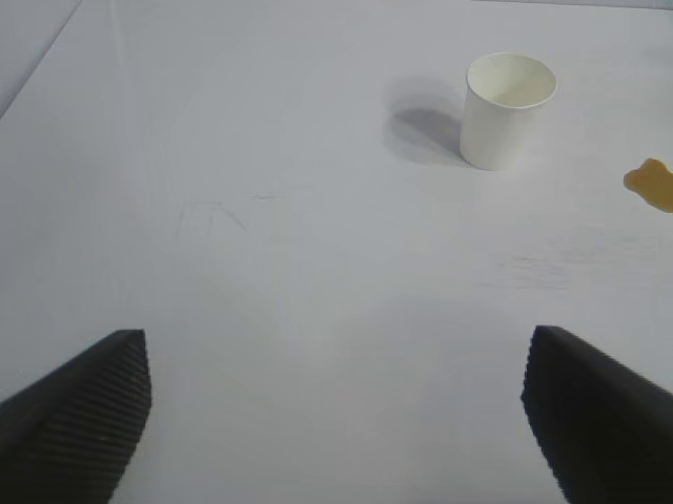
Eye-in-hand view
<question>Please tell me the depth of the point at [178, 137] as seen from the camera. [cm] Number only.</question>
<answer>52.4</answer>
<question>For this image, is the point at [493, 418] less than 20 centimetres away from the camera? Answer yes or no.</question>
<answer>No</answer>
<question>Work out how far the point at [150, 337] is from the camera's viewpoint. [cm] Number only.</question>
<answer>39.8</answer>
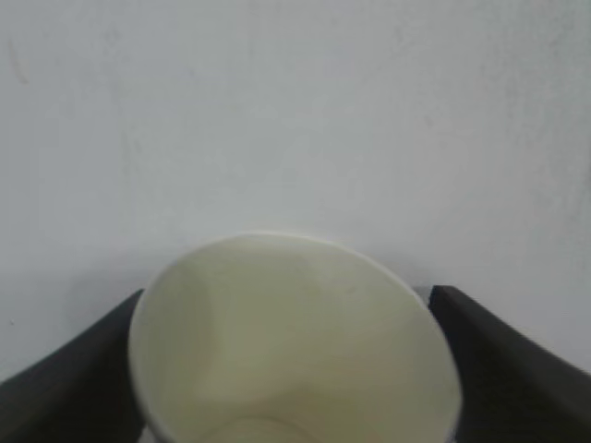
<question>Please tell me the depth of the point at [383, 71] as seen from the camera. [cm] Number only.</question>
<answer>13.4</answer>
<question>For this image, is the point at [418, 84] less than 7.3 centimetres away from the camera? Answer yes or no.</question>
<answer>No</answer>
<question>Work out how far the point at [435, 290] is from the camera's viewpoint. [cm] Number only.</question>
<answer>11.8</answer>
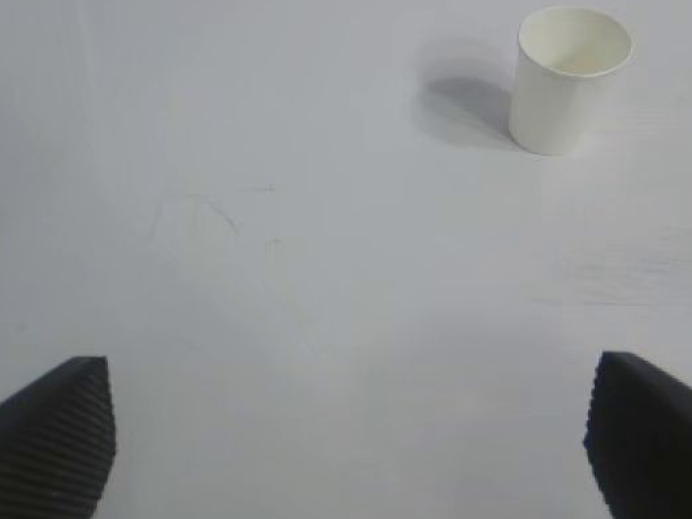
<question>Please tell me the depth of the point at [277, 250] as seen from the camera. [cm] Number only.</question>
<answer>45.1</answer>
<question>For this image, is the point at [447, 214] less than 20 centimetres away from the camera? Answer yes or no.</question>
<answer>No</answer>
<question>Work out how far the point at [548, 167] is from the camera's viewpoint. [cm] Number only.</question>
<answer>49.3</answer>
